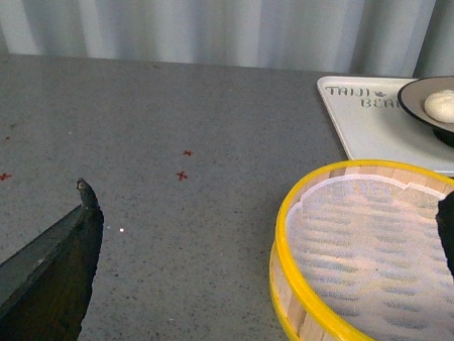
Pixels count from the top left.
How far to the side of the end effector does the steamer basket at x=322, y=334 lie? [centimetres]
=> I'd say 5.3 cm right.
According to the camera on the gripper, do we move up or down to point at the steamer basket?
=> Nudge it down.
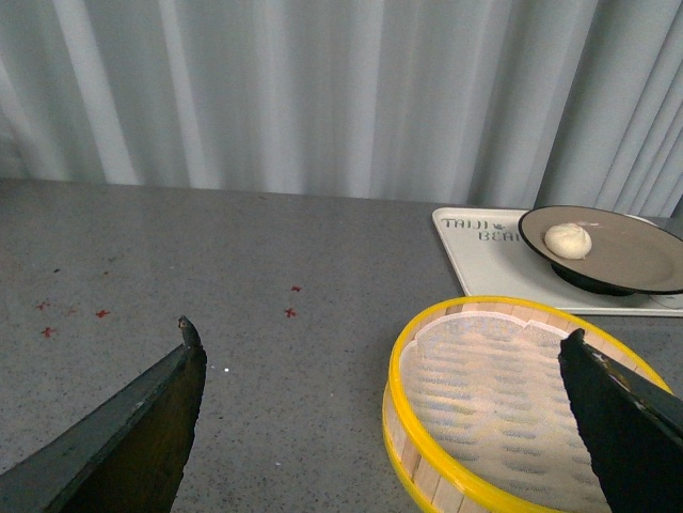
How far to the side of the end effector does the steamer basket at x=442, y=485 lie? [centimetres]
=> I'd say 5.6 cm right.
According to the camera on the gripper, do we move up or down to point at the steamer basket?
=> Nudge it down.
